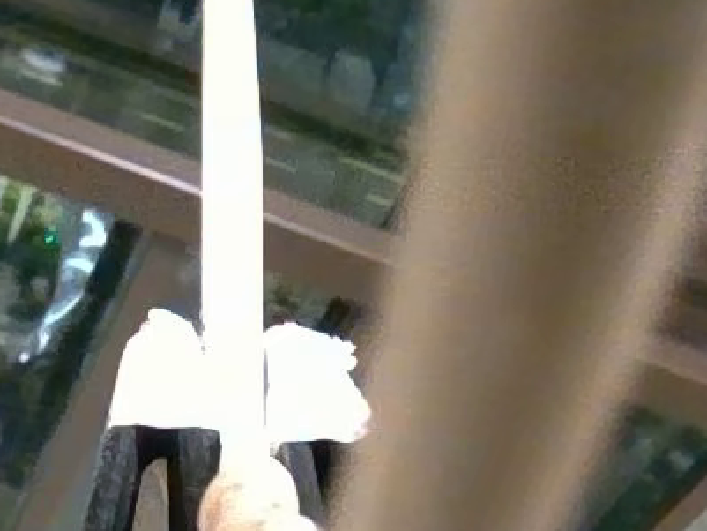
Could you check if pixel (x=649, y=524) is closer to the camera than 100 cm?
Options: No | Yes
Yes
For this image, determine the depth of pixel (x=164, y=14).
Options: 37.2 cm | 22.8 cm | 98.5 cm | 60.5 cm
60.5 cm
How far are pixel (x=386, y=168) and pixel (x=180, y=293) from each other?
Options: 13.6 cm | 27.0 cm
13.6 cm
